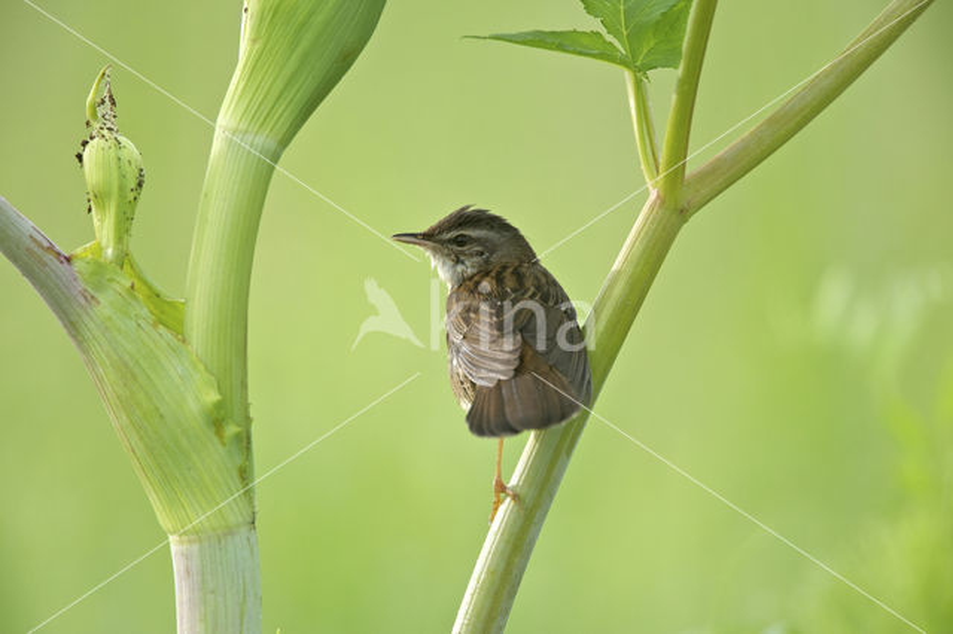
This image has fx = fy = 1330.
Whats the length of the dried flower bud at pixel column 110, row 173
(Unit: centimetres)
6.7
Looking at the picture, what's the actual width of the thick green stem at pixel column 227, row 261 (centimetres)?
2.0
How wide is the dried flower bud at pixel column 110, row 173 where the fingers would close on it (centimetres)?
2.1
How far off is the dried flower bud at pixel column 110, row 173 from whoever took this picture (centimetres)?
45.4
